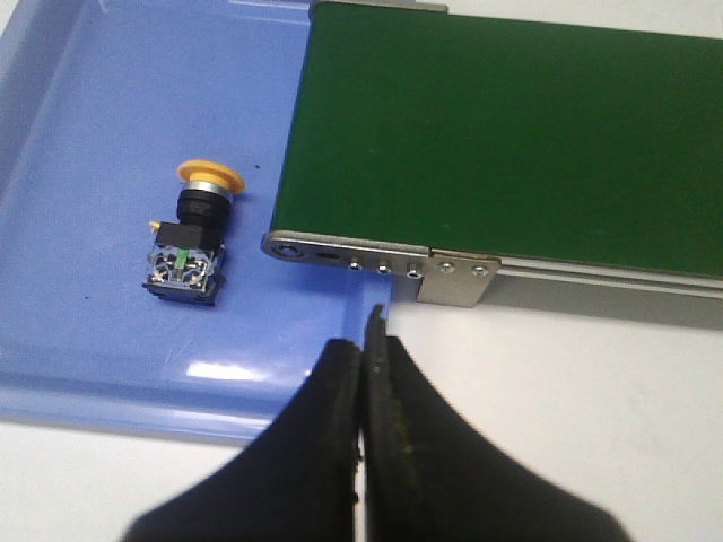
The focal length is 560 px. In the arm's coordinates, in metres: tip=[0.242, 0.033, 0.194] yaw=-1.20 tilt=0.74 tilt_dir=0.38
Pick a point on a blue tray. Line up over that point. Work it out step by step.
Blue tray: at (92, 125)
Going straight down, the gripper lands at: (351, 448)
Offset right in the image ≈ -0.169 m
Offset up in the image ≈ 0.188 m
Image right, in the arm's axes = (cos(yaw), sin(yaw)) = (cos(-1.20), sin(-1.20)) = (0.362, -0.932)
Image up, in the arm's axes = (-sin(yaw), cos(yaw)) = (0.932, 0.362)
Move = offset right · image right + offset up · image up = -0.169 · (0.362, -0.932) + 0.188 · (0.932, 0.362) = (0.114, 0.226) m
New position = tip + move = (0.242, 0.033) + (0.114, 0.226) = (0.356, 0.259) m
Length of the move = √(0.114² + 0.226²) = 0.253 m
Lined up to begin with (within 0.02 m)? 0.253 ≥ 0.02, so no
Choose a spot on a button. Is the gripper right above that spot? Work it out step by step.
Button: at (190, 232)
Going straight down, the gripper lands at: (351, 448)
Offset right in the image ≈ -0.089 m
Offset up in the image ≈ 0.104 m
Image right, in the arm's axes = (cos(yaw), sin(yaw)) = (cos(-1.20), sin(-1.20)) = (0.362, -0.932)
Image up, in the arm's axes = (-sin(yaw), cos(yaw)) = (0.932, 0.362)
Move = offset right · image right + offset up · image up = -0.089 · (0.362, -0.932) + 0.104 · (0.932, 0.362) = (0.065, 0.121) m
New position = tip + move = (0.242, 0.033) + (0.065, 0.121) = (0.307, 0.154) m
Length of the move = √(0.065² + 0.121²) = 0.137 m
Lined up (within 0.02 m)? 0.137 ≥ 0.02, so no
